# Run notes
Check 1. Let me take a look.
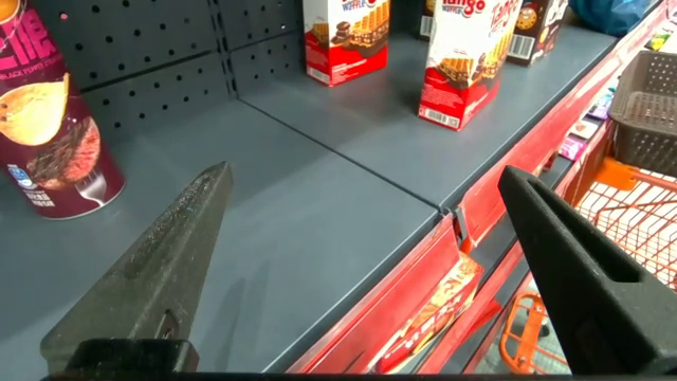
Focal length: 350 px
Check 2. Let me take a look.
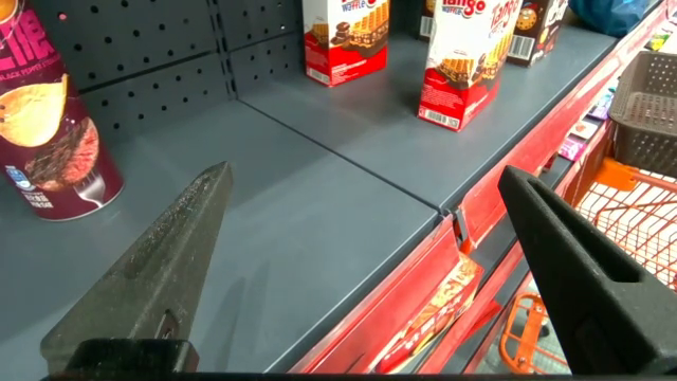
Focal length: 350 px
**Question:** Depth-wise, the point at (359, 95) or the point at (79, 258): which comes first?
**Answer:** The point at (79, 258).

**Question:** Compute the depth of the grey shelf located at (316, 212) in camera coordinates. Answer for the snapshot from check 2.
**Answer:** About 0.261 m.

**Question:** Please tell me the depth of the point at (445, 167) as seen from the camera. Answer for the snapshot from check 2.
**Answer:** About 0.304 m.

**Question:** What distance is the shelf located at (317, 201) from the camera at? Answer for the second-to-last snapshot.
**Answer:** About 0.270 m.

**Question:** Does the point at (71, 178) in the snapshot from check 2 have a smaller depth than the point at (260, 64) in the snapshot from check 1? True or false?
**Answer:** True.

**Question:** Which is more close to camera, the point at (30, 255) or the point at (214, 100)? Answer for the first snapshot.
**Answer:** The point at (30, 255).

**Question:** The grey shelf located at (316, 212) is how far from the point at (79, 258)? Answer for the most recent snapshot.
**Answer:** About 0.164 m.

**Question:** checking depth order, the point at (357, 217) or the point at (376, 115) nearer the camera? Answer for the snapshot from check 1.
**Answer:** The point at (357, 217).

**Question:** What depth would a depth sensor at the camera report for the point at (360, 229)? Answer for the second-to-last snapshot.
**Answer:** About 0.251 m.

